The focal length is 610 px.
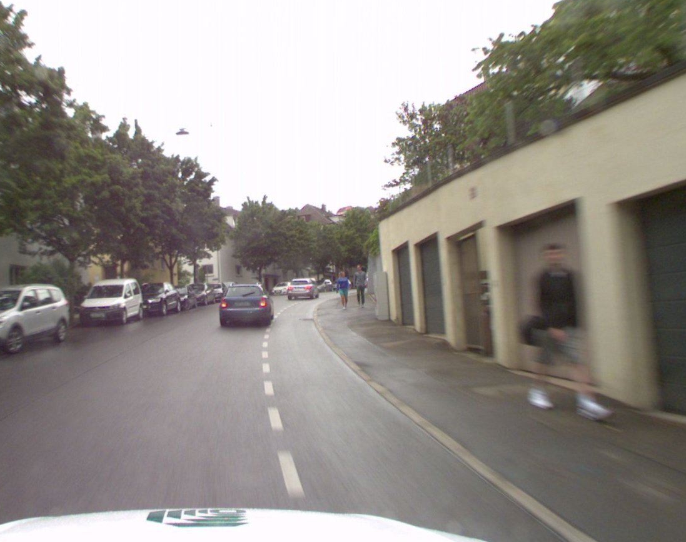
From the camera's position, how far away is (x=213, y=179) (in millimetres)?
41357

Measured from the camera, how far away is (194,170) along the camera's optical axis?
41.3m

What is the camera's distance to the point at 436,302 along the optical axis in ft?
51.0

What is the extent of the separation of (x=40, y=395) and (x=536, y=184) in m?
7.36

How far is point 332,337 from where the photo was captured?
15.5 metres

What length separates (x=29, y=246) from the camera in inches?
1060

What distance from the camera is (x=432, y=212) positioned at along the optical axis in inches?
566

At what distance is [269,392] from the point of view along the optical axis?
331 inches

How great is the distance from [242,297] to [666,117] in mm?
14279

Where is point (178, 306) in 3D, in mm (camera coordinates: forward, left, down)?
(30132, 8612, 1780)

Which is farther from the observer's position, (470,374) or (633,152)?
(470,374)

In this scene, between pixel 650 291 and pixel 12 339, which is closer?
pixel 650 291

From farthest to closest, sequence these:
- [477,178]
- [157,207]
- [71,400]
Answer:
1. [157,207]
2. [477,178]
3. [71,400]

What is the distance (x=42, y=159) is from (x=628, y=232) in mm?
13600

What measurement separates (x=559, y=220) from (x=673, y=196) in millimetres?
1963

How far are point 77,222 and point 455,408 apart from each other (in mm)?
20462

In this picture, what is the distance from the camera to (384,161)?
1692 inches

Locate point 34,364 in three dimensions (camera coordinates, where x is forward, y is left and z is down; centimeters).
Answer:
(1074, 602, 181)

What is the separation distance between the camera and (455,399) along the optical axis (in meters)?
7.89

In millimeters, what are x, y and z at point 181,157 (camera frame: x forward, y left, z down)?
(40582, 11393, -7790)

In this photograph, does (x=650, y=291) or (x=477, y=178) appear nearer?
(x=650, y=291)

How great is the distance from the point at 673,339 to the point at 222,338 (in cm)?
1044

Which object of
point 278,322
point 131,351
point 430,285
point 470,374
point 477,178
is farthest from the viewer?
point 278,322
